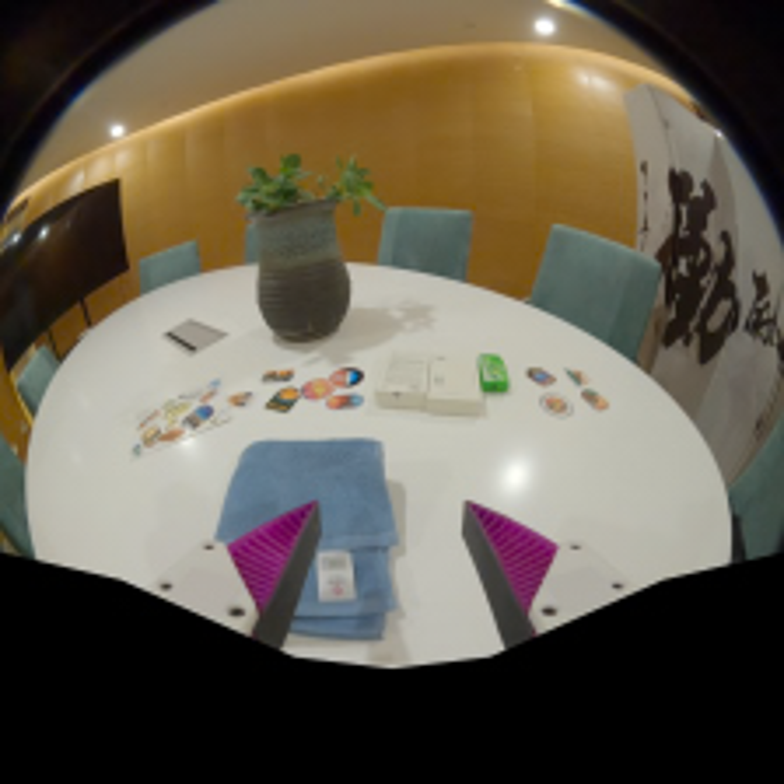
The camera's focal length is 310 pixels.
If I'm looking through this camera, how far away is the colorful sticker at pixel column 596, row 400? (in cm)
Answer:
43.6 centimetres
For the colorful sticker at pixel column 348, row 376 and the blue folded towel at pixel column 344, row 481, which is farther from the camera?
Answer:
the colorful sticker
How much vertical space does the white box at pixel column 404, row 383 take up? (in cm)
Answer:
3.0 centimetres
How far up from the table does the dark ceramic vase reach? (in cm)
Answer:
27.2 centimetres
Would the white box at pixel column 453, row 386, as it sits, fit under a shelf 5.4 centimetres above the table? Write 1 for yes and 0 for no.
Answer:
1
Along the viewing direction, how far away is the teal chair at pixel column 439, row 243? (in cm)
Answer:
130.5 centimetres
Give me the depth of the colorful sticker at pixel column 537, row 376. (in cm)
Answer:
50.1 centimetres
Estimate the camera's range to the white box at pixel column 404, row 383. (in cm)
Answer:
44.7 centimetres
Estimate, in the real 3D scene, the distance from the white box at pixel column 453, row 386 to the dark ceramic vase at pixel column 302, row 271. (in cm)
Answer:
34.6 centimetres
